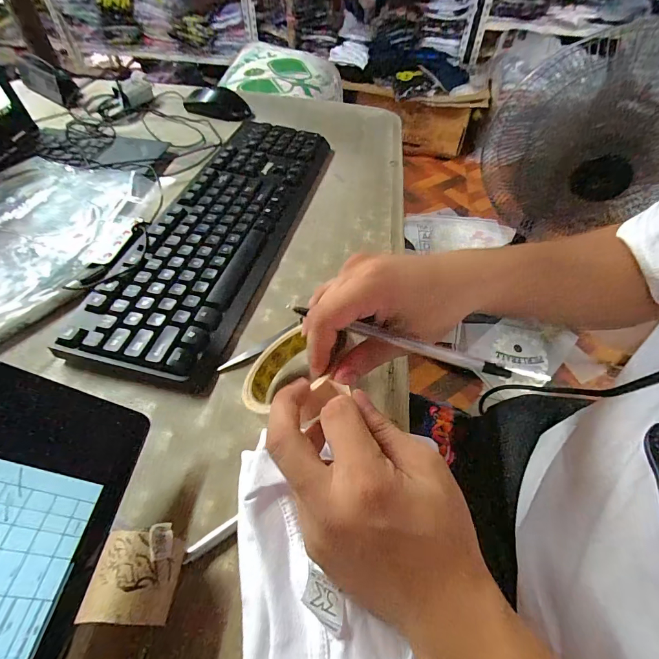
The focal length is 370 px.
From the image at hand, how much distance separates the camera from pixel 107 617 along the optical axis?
0.571 ft

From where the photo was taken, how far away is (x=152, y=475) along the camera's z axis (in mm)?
263

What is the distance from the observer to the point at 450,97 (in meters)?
2.028

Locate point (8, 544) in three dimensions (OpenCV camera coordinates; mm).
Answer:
(-155, 104, 177)

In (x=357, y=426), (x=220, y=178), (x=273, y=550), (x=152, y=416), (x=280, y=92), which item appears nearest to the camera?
(x=357, y=426)

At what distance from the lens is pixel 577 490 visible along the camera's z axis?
11.29 inches

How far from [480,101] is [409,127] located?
0.393 metres

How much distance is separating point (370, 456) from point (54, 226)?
40.9cm

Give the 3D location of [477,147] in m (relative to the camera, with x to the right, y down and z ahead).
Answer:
(0.924, -1.134, 2.288)

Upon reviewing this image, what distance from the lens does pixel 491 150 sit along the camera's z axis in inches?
34.29

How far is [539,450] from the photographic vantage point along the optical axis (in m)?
0.361

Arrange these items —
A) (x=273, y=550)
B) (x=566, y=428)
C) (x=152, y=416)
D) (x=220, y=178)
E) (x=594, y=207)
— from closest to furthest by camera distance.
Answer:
(x=273, y=550) → (x=152, y=416) → (x=566, y=428) → (x=220, y=178) → (x=594, y=207)

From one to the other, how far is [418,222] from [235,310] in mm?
1603

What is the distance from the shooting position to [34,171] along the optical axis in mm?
470

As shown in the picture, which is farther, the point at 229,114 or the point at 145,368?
the point at 229,114

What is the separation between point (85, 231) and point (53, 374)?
16.4 cm

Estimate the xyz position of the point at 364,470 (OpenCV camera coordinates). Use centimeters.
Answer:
(1.6, 6.5, 16.9)

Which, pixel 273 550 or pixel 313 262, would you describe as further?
pixel 313 262

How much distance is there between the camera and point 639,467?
238 millimetres

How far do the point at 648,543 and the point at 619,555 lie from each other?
0.025 meters

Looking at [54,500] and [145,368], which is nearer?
[54,500]

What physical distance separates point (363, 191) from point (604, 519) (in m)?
0.432

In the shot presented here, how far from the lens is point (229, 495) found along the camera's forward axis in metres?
0.257
